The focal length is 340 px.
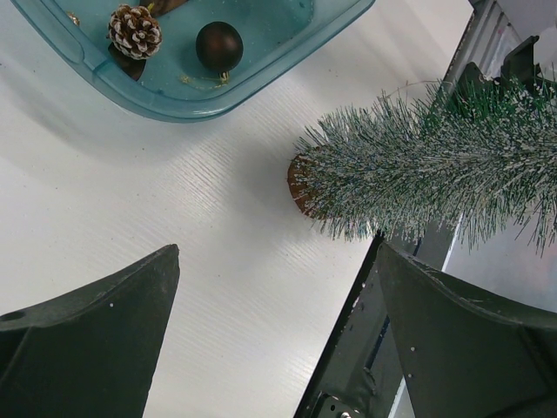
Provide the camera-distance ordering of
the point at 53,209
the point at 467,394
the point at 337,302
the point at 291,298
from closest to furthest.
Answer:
the point at 467,394
the point at 53,209
the point at 291,298
the point at 337,302

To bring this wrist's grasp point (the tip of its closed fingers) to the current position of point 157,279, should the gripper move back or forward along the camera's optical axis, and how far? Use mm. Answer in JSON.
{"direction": "back", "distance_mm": 26}

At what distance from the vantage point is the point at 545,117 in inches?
7.46

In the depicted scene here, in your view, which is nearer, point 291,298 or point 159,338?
point 159,338

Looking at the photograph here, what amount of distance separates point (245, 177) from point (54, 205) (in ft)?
0.58

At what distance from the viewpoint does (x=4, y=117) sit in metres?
0.27

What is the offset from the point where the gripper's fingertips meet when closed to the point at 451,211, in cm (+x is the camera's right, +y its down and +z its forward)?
(12.2, -1.8, 9.1)

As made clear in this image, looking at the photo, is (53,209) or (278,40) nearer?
(53,209)

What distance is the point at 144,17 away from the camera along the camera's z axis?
298 millimetres

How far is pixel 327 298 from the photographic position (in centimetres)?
40.1

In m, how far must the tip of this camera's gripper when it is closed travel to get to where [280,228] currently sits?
0.23

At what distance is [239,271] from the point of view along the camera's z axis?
1.149ft

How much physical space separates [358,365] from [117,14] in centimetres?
43.8

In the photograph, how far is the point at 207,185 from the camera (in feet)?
1.13

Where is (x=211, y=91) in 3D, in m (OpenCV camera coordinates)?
(-0.074, -0.127, 0.361)

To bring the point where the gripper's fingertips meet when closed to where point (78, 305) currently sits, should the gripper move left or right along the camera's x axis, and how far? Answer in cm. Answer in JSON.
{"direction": "left", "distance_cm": 4.8}

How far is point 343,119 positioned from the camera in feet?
1.07

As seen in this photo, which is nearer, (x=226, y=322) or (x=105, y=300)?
(x=105, y=300)

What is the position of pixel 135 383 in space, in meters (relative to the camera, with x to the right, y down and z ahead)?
(-0.045, 0.053, 0.105)

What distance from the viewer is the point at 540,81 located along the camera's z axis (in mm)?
429

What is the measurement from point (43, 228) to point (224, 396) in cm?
22.1

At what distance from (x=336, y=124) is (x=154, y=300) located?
262mm

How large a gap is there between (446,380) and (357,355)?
1.138 ft

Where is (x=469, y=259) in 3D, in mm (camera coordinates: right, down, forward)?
(302, 77, 542)

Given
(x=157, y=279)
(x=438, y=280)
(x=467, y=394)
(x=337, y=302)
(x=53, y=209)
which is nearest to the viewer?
(x=467, y=394)

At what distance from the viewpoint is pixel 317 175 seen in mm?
344

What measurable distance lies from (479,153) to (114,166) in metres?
0.29
